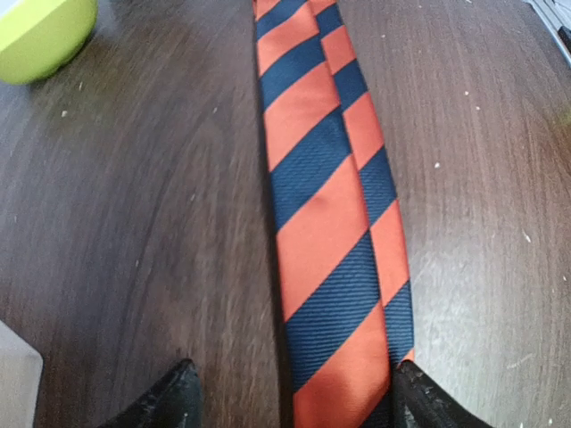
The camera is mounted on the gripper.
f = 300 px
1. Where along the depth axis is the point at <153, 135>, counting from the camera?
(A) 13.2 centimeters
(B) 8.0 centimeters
A
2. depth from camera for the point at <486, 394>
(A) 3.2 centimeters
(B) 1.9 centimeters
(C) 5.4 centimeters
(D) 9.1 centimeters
D
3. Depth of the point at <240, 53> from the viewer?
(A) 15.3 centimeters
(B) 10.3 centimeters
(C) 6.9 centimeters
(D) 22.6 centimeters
A
